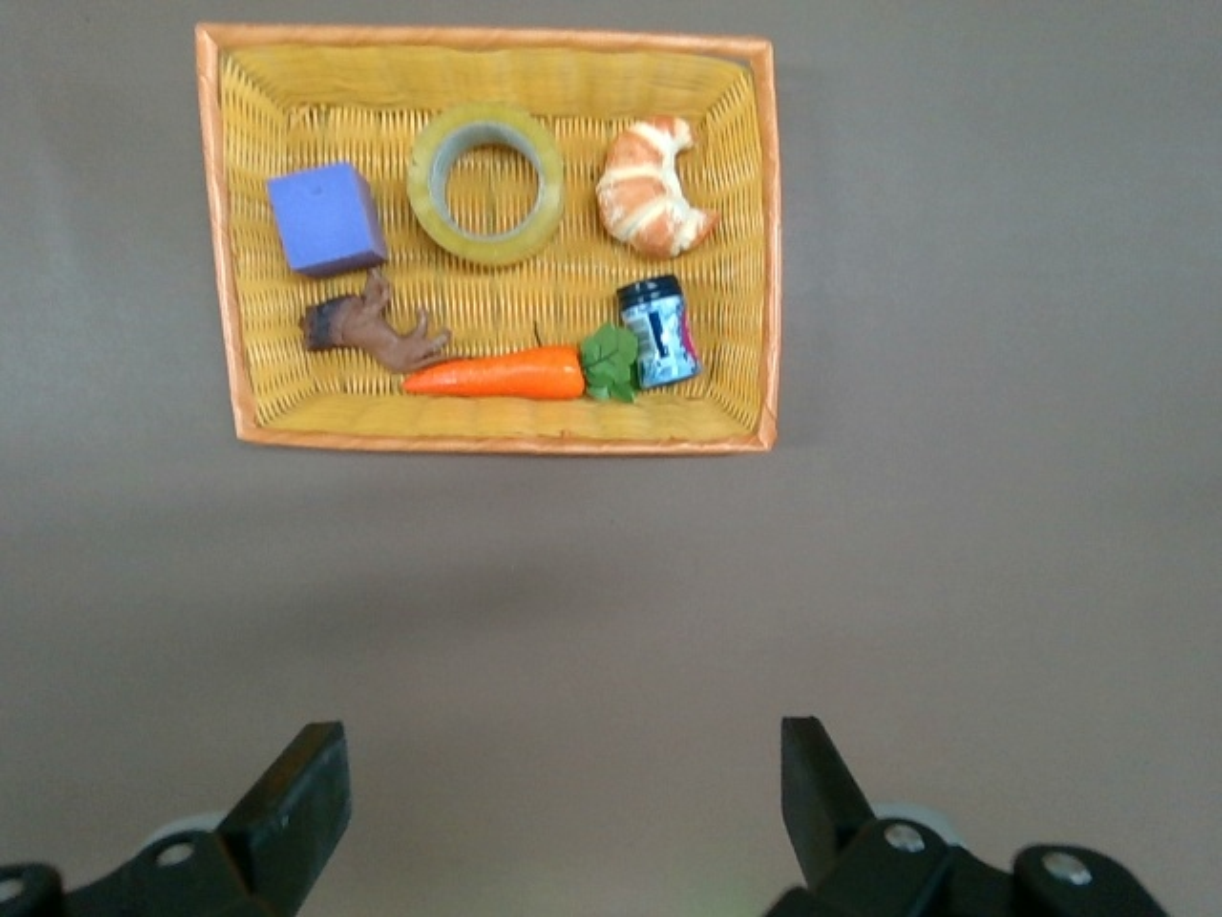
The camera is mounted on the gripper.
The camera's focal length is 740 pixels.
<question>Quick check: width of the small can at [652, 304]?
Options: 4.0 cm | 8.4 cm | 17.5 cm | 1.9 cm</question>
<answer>4.0 cm</answer>
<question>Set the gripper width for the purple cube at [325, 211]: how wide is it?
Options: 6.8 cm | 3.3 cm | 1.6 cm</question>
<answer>6.8 cm</answer>
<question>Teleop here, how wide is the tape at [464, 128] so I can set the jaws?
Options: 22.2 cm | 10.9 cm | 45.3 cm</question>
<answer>10.9 cm</answer>
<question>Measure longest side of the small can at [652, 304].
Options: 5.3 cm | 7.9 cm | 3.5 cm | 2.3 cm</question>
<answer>7.9 cm</answer>
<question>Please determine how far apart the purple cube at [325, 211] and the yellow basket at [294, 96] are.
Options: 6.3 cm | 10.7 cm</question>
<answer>10.7 cm</answer>
